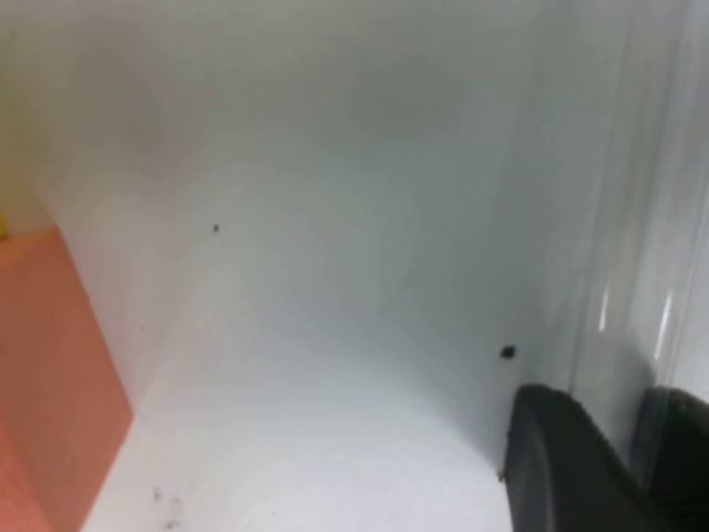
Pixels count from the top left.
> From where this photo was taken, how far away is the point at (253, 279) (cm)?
10.3
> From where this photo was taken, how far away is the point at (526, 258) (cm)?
10.3
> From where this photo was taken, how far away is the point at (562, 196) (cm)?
10.0
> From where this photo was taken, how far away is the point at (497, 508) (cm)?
11.8
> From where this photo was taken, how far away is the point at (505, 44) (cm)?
9.3
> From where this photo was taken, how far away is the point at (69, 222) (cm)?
10.1
